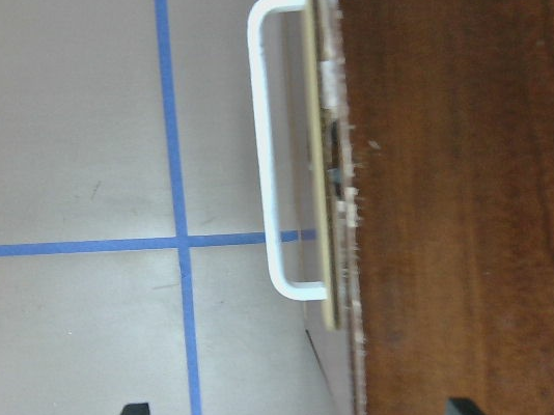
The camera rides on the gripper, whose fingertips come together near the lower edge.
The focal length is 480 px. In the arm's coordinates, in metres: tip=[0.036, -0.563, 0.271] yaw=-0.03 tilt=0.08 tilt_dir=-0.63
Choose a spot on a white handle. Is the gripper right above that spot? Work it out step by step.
White handle: at (314, 287)
Going straight down, the gripper lands at: (253, 254)
Error right in the image ≈ 0.027 m
Error up in the image ≈ 0.012 m, ignoring height (the point only appears below the landing spot because of the viewpoint)
Image right, in the arm's axes = (cos(yaw), sin(yaw)) = (cos(-0.03), sin(-0.03)) = (1.000, -0.030)
Image up, in the arm's axes = (-sin(yaw), cos(yaw)) = (0.030, 1.000)
Move = error right · image right + error up · image up = 0.027 · (1.000, -0.030) + 0.012 · (0.030, 1.000) = (0.027, 0.011) m
New position = tip + move = (0.036, -0.563) + (0.027, 0.011) = (0.063, -0.552) m
Distance to move = √(0.027² + 0.011²) = 0.029 m
Lined up (within 0.02 m)? 0.029 ≥ 0.02, so no
